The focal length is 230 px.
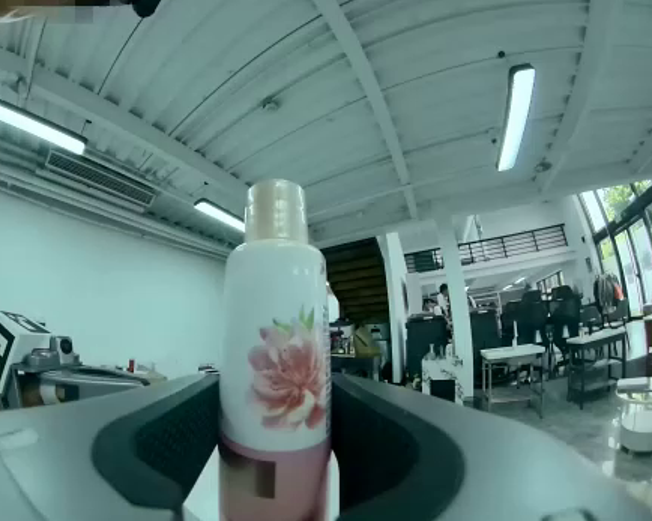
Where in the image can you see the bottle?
(278, 403)

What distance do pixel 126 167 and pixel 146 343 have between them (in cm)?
237.4

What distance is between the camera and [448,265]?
3072 mm

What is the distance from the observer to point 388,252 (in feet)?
12.13

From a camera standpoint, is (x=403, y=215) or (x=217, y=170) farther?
(x=403, y=215)

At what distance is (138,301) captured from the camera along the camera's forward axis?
247.1cm

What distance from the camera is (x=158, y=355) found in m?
2.57

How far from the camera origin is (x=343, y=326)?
4317mm

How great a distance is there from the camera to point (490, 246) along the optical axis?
7.61m

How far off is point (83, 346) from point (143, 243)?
1.66 metres

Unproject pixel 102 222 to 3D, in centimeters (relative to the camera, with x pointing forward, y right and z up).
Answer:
(202.2, -280.1, 53.0)

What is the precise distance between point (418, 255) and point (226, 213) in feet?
26.93

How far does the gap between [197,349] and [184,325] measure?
497 mm

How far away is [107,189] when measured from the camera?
1.76m

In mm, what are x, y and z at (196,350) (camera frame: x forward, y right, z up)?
(3181, -2116, -1515)

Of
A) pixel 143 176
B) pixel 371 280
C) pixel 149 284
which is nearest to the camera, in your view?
pixel 143 176

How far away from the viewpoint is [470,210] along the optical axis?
3038 mm

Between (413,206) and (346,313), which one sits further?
(346,313)
